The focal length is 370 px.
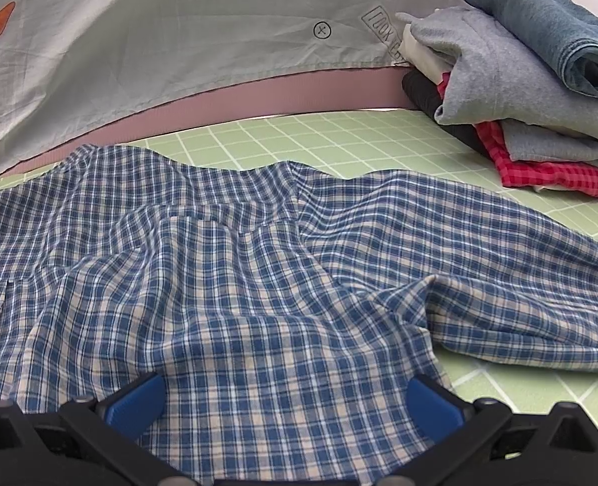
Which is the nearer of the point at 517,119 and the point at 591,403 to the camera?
the point at 591,403

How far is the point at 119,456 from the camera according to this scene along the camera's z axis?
0.06 meters

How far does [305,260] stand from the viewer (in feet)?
0.65

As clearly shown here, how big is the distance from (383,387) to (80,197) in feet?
0.79

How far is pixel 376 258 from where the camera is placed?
0.649 ft

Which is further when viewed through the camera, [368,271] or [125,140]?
[125,140]

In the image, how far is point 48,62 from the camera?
0.32m

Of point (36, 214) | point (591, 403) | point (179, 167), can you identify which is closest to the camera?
point (591, 403)

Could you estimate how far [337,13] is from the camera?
1.524 feet

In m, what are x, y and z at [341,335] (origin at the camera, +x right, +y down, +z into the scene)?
(0.019, 0.041, 0.162)

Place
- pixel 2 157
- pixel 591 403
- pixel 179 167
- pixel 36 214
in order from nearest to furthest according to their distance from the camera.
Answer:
pixel 591 403 → pixel 36 214 → pixel 179 167 → pixel 2 157

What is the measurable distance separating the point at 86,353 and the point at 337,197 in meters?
0.17

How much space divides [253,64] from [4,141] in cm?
33.6

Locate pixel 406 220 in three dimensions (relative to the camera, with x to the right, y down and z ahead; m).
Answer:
(0.062, -0.014, 0.209)

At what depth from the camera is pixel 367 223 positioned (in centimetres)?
20.5

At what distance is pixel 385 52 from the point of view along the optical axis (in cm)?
52.1

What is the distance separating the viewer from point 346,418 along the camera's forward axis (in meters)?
0.13

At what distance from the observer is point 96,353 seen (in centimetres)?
14.2

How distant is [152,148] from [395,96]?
38.1 centimetres

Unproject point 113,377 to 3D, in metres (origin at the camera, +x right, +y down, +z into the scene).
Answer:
(-0.080, 0.056, 0.139)

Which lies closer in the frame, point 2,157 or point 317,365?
point 317,365

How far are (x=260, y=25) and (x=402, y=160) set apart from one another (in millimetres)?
267

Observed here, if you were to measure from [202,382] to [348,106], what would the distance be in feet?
1.58
